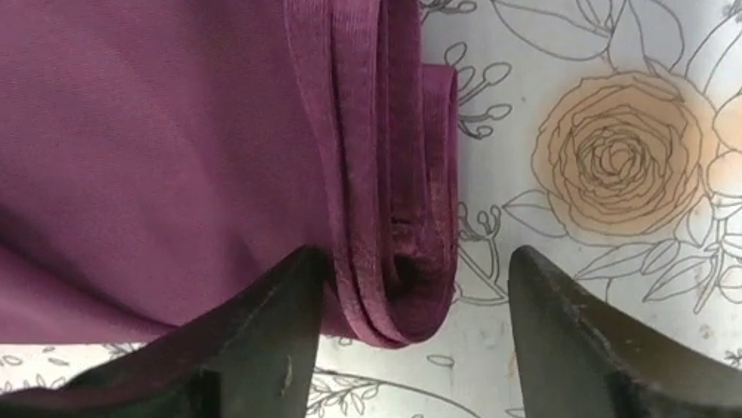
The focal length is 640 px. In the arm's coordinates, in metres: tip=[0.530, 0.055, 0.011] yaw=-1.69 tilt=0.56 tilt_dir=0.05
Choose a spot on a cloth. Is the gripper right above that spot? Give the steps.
Cloth: pixel (126, 105)
Going straight down, the gripper lands at: (414, 259)
Error right in the picture ≈ -0.057 m
Error up in the picture ≈ 0.038 m
Picture right, in the arm's axes = (cos(yaw), sin(yaw)) = (cos(-1.69), sin(-1.69)) = (-0.119, -0.993)
Picture up, in the arm's axes = (-sin(yaw), cos(yaw)) = (0.993, -0.119)
Move = error right × picture right + error up × picture up = -0.057 × (-0.119, -0.993) + 0.038 × (0.993, -0.119) = (0.045, 0.052) m
Goal = tip + move = (0.530, 0.055) + (0.045, 0.052) = (0.575, 0.107) m
Distance to move = √(0.045² + 0.052²) = 0.069 m
Lined up (within 0.02 m)? 0.069 ≥ 0.02, so no
